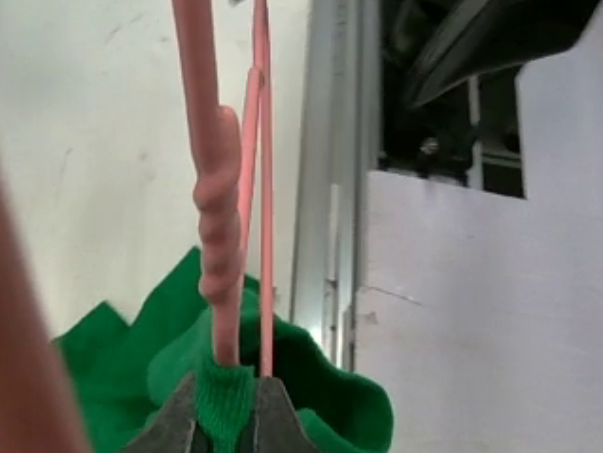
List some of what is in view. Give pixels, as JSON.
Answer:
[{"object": "t-shirt", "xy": [297, 387]}]

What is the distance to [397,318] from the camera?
48.5 cm

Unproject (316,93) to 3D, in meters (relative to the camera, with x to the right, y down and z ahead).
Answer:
(0.010, -0.096, 0.557)

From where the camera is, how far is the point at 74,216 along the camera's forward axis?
0.469m

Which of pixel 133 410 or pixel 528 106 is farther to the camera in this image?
pixel 528 106

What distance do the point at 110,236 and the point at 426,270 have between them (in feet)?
0.690

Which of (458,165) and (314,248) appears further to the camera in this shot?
(458,165)

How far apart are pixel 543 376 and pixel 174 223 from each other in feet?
0.863

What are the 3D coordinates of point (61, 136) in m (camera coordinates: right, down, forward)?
(-0.160, -0.059, 0.494)

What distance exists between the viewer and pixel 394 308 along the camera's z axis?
0.488m

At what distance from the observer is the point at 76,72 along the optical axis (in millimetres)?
519

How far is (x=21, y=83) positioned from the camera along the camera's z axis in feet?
1.659

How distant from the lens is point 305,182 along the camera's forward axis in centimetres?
52.0

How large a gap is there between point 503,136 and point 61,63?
32.8 cm

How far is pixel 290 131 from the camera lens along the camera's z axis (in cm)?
53.6

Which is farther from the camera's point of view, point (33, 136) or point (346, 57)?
point (346, 57)

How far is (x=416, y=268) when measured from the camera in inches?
19.91

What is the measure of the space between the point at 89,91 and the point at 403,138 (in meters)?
0.224
